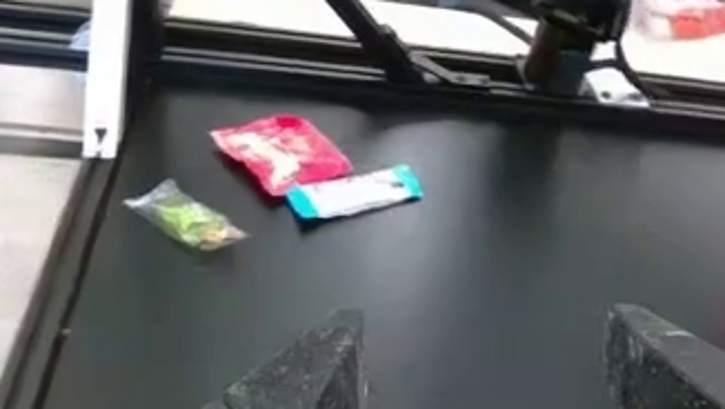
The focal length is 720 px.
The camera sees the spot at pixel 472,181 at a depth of 0.558 metres.
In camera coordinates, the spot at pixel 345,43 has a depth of 0.637 metres.
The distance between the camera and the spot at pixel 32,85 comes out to 1.894 metres.
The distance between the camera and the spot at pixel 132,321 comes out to 0.420 metres.
